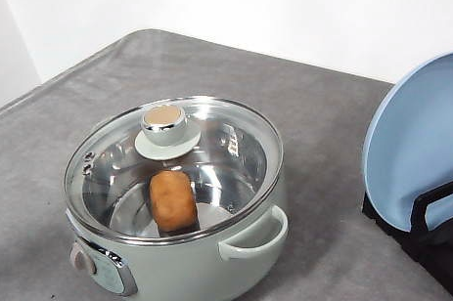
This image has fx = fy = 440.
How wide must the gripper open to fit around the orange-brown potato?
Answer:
0.048 metres.
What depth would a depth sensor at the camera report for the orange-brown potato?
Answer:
0.490 metres.
